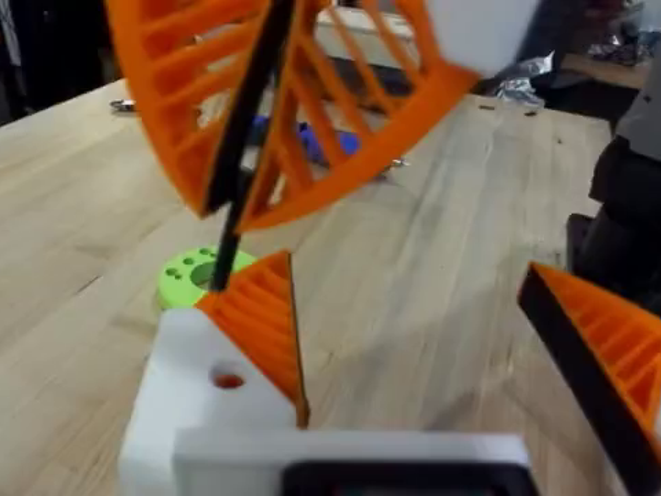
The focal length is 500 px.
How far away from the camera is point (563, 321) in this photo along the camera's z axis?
7.12 inches

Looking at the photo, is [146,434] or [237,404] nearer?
[146,434]

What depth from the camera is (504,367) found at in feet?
1.29

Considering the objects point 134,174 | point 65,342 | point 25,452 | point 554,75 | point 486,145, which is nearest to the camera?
point 25,452

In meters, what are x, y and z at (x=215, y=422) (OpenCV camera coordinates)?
(-0.023, 0.035, 0.099)

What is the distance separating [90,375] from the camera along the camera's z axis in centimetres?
33.5

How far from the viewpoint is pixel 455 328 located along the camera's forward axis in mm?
421

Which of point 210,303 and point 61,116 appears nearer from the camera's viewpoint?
point 210,303

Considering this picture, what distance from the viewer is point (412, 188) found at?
61.6 centimetres

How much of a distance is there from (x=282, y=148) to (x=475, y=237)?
1.457ft

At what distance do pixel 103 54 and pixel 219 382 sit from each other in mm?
2811

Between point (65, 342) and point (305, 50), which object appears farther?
point (65, 342)

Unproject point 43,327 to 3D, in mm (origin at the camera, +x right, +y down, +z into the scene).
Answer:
(-217, 60, 364)

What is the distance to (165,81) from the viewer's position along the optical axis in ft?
0.42

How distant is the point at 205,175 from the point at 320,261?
343 millimetres

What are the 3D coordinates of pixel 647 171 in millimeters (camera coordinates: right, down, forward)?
(246, -59, 411)

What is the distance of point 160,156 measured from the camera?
0.444 ft

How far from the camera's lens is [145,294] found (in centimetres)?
40.8

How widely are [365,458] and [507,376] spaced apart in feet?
1.09

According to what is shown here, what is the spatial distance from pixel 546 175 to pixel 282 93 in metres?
0.63

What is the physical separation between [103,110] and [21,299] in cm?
41.2

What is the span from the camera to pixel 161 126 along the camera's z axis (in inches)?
5.14

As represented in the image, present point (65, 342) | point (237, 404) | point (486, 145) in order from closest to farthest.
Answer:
point (237, 404), point (65, 342), point (486, 145)
